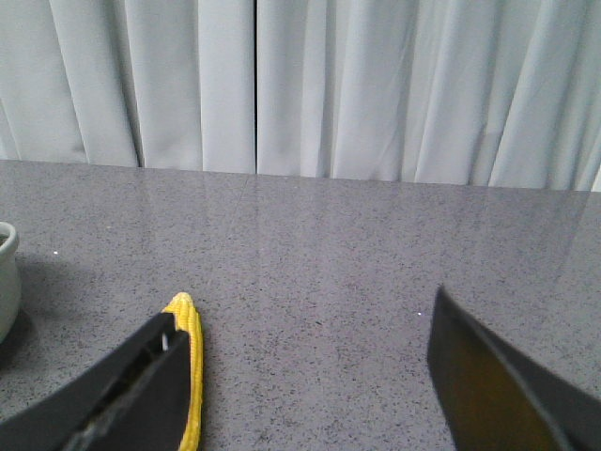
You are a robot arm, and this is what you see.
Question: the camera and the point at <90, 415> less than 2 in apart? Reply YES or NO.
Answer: NO.

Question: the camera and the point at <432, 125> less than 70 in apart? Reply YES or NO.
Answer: YES.

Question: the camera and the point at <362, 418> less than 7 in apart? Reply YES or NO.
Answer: NO.

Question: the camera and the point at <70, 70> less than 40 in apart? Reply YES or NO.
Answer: YES.

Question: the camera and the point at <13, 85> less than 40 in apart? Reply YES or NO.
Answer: YES.

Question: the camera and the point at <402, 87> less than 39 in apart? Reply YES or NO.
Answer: YES.

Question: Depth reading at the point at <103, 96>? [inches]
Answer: That's 28.6 in.

